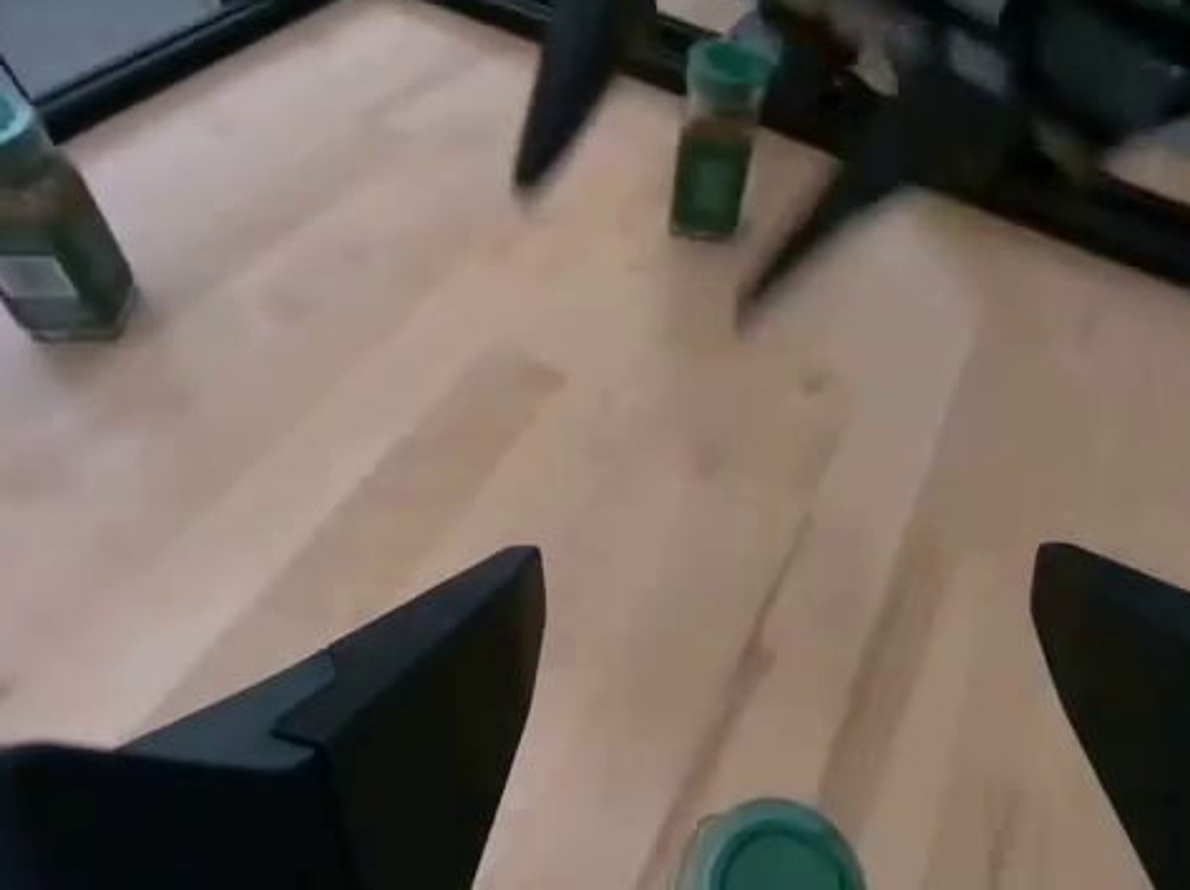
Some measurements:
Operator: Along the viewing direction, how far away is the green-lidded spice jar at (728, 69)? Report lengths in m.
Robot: ~0.441 meters
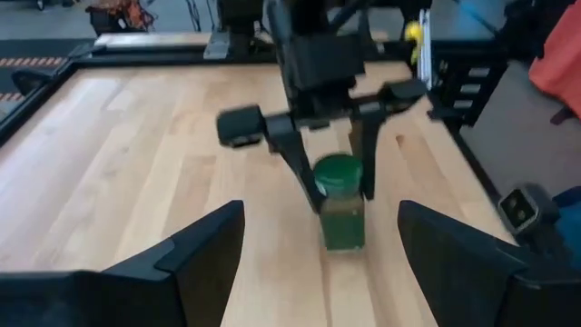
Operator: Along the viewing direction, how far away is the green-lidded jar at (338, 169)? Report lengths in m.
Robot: ~0.259 meters
